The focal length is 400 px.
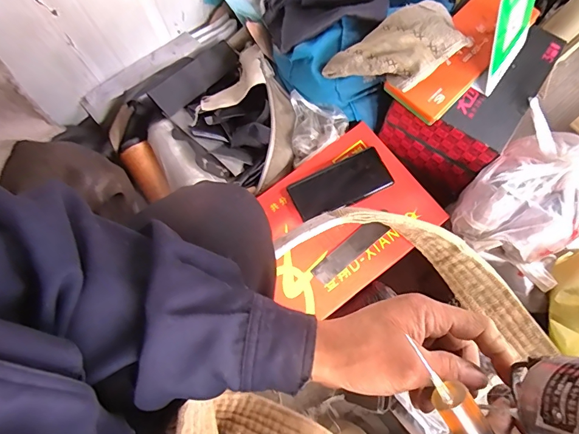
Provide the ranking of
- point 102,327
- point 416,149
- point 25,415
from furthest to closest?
point 416,149, point 102,327, point 25,415

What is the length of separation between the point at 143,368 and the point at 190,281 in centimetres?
6.5

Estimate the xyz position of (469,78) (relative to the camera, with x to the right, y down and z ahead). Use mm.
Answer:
(247, -190, 552)

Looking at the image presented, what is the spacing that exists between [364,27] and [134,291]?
512 mm

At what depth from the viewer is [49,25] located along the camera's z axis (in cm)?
56.4

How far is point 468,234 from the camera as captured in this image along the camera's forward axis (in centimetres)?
61.8

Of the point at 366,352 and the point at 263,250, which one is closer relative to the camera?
the point at 366,352

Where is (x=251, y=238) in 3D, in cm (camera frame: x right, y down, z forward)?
(-3.5, 2.0, 37.7)

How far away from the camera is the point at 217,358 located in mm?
276

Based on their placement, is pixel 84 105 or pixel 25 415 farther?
pixel 84 105

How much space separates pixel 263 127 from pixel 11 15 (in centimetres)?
36.0

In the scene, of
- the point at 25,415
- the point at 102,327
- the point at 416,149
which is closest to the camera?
the point at 25,415

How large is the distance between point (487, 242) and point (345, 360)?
1.372 feet

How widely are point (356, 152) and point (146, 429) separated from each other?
1.598ft

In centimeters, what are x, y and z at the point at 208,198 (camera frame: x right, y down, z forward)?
(-7.5, -1.7, 37.1)

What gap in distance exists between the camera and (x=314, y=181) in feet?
2.154

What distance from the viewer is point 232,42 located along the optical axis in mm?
745

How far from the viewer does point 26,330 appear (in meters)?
0.221

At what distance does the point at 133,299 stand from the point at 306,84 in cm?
48.1

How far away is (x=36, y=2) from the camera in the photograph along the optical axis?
1.763 feet

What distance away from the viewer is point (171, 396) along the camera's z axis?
28.9 centimetres

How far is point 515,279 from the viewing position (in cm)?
62.2

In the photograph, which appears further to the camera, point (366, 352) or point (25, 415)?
point (366, 352)
